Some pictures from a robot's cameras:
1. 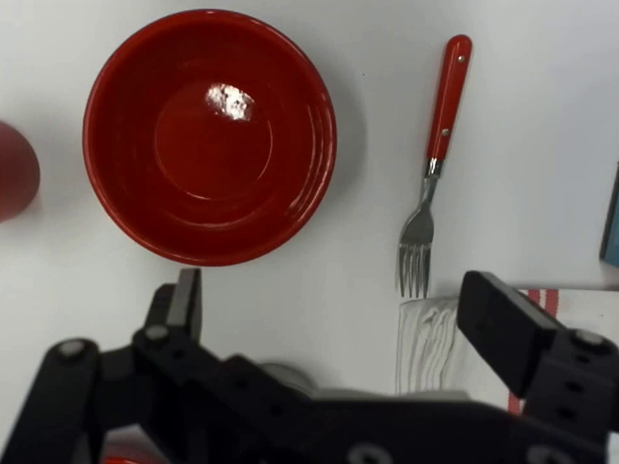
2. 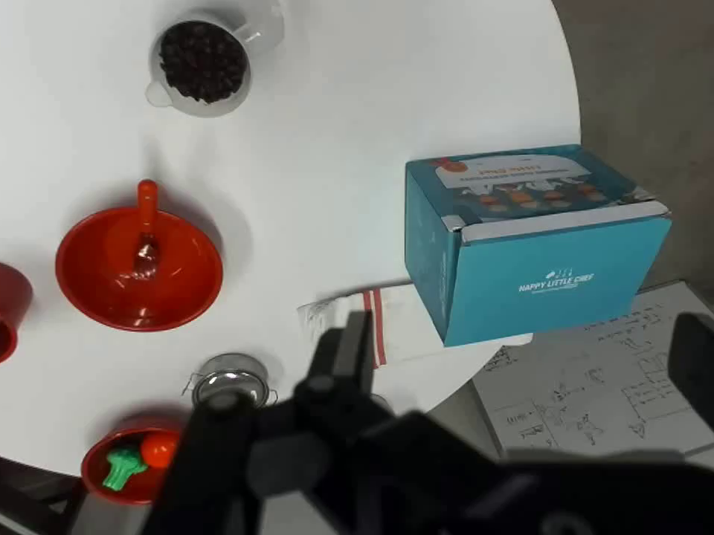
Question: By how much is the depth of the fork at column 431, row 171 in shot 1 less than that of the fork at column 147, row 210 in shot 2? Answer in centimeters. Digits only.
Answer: 16.6

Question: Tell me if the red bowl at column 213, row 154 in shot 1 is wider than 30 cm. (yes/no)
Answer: No

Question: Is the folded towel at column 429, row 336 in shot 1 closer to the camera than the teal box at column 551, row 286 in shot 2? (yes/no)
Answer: Yes

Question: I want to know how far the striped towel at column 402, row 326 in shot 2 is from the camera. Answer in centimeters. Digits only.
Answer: 78.6

